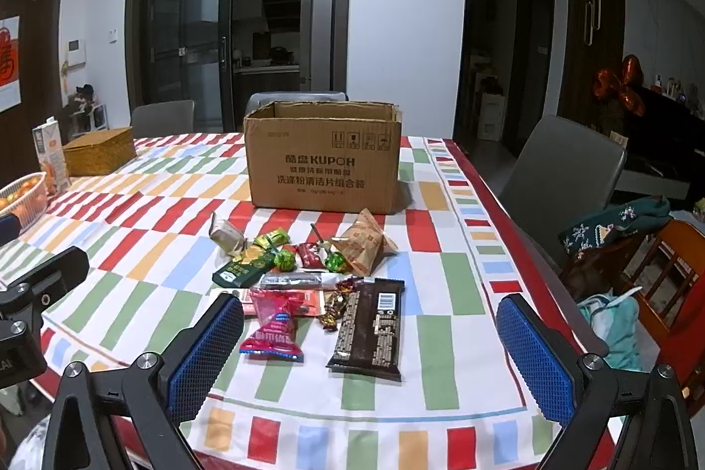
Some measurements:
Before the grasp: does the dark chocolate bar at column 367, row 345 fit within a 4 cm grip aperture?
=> no
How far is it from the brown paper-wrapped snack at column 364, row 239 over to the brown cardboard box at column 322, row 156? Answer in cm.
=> roughly 14.5 cm
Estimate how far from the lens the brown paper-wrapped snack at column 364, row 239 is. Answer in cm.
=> roughly 35.4 cm
